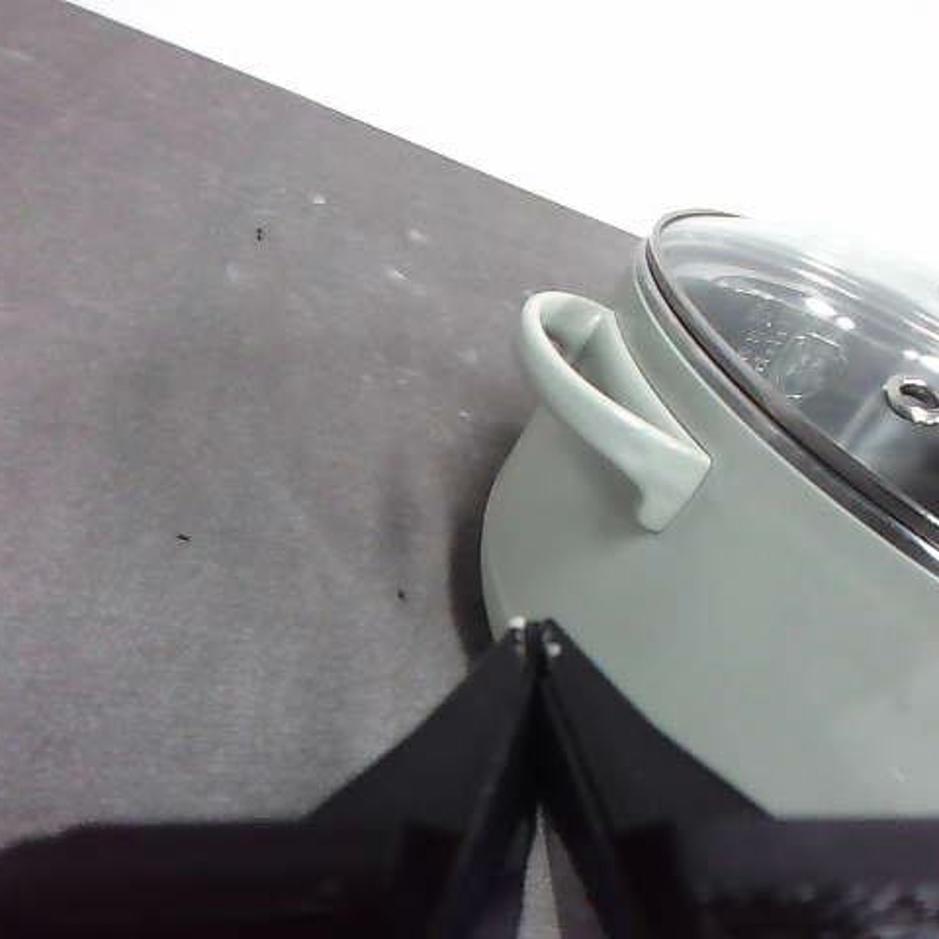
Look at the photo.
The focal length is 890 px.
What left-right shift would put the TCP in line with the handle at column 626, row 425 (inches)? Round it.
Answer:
Around 1 inch to the right.
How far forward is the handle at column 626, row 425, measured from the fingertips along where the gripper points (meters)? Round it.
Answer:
I'd say 0.09 meters.
